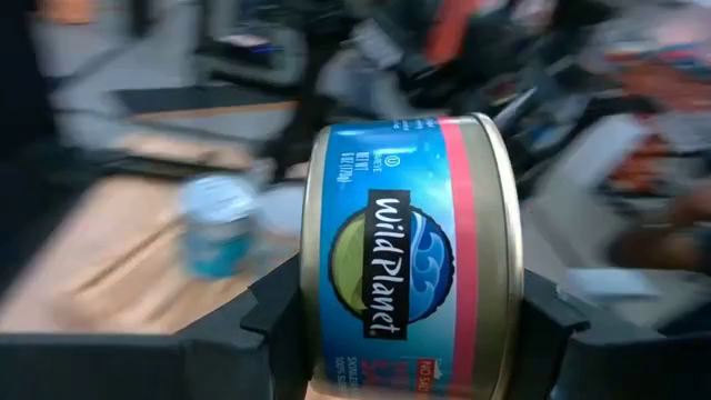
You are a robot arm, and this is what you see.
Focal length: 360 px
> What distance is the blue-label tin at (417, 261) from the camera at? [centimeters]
7.4 centimeters
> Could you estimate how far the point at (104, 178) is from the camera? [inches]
29.3 inches
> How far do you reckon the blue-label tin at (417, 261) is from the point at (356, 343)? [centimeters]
2.2 centimeters
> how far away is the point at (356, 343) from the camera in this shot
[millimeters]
77 millimeters
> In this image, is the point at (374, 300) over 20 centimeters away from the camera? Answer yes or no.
no
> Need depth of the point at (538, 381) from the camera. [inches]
2.6 inches
